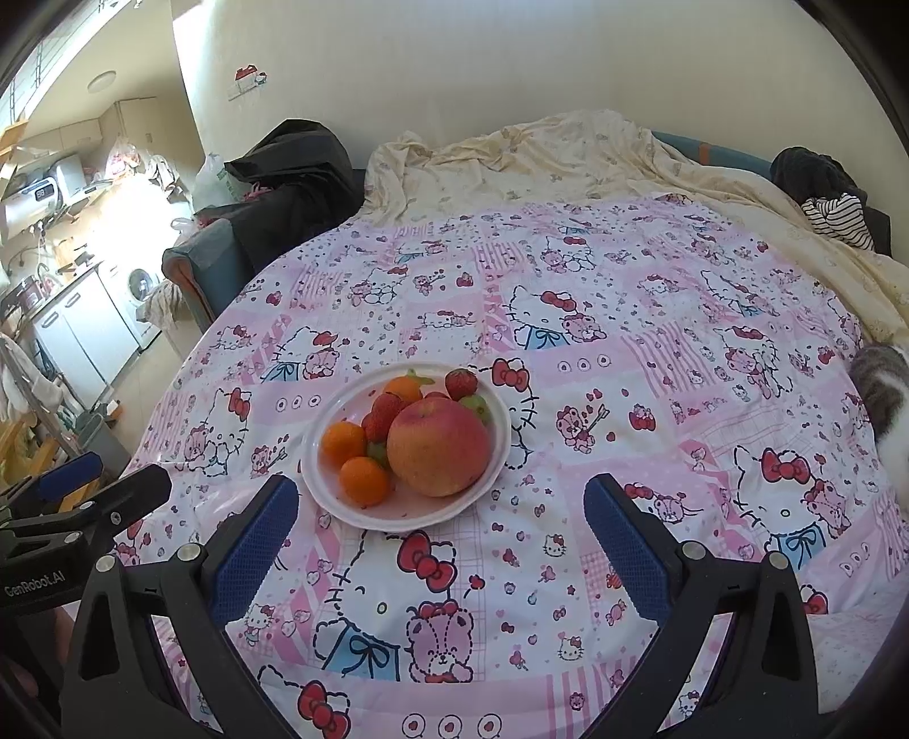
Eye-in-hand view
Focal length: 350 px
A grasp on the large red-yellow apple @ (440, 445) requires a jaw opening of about 8.1 centimeters.
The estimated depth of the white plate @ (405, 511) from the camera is 27.6 centimeters.
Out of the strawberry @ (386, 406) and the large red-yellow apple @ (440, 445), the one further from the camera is the strawberry.
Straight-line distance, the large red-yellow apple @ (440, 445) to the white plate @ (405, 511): 7.2 centimeters.
